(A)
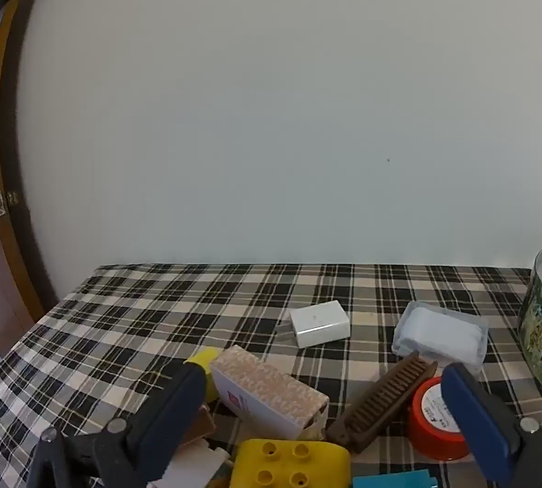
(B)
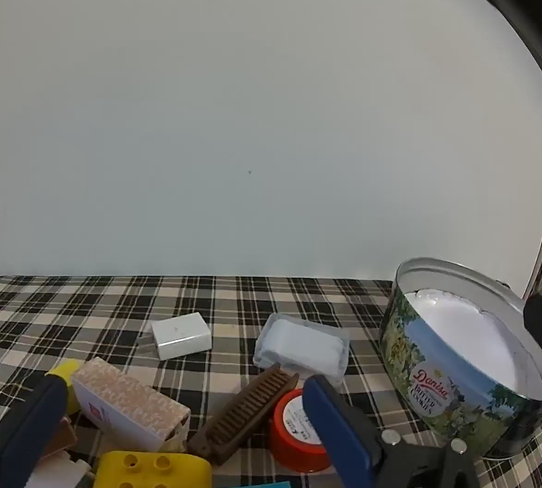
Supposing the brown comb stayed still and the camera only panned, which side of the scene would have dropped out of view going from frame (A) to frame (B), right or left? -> left
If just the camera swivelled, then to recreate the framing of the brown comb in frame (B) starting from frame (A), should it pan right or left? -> right
